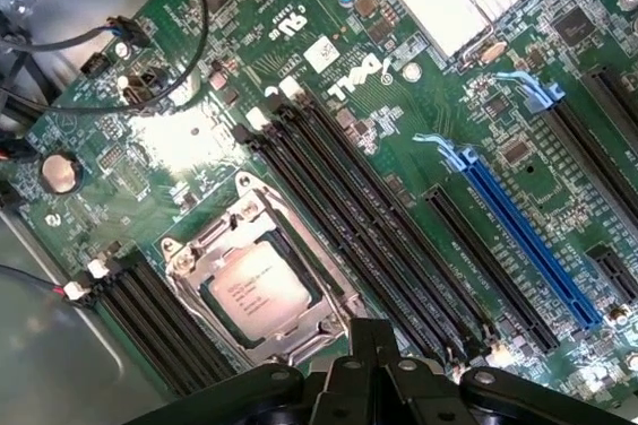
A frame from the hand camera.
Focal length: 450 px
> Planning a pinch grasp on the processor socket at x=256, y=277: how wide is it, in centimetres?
around 8.3 centimetres
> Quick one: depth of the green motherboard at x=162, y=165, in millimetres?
around 226 millimetres
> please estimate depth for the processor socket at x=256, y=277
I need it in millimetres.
around 218 millimetres
